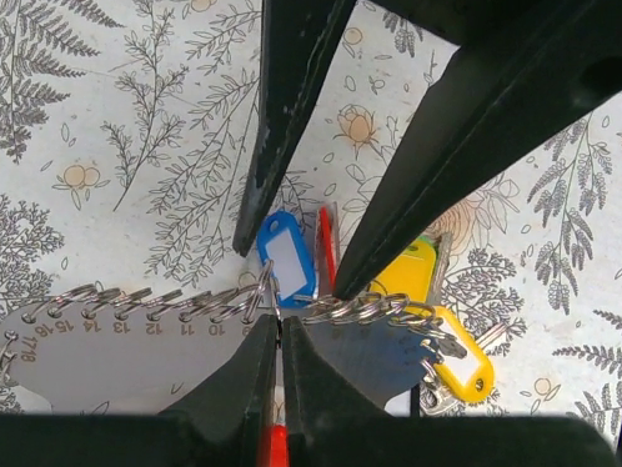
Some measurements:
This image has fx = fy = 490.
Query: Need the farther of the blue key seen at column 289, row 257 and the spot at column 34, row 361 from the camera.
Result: The more distant is the blue key seen at column 289, row 257.
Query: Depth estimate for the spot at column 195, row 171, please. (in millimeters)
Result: That's 224 millimeters.
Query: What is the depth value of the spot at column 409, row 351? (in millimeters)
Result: It's 176 millimeters away.
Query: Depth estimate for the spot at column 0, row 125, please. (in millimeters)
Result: The depth is 221 millimeters.
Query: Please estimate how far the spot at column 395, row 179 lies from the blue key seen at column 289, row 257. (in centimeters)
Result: They're about 9.0 centimeters apart.
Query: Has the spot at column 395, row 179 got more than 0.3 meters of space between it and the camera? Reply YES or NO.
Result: NO.
